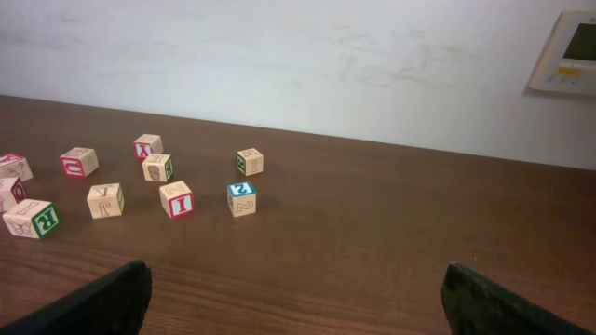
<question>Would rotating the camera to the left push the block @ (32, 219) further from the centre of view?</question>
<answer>No.</answer>
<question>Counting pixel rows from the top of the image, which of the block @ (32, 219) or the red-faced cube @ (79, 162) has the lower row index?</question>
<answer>The red-faced cube.</answer>
